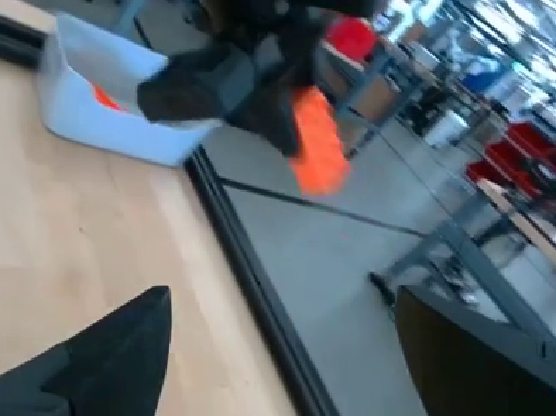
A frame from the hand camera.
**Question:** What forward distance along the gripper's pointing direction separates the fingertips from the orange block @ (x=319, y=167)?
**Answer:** ~217 mm

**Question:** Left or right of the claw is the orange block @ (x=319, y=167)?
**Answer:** right

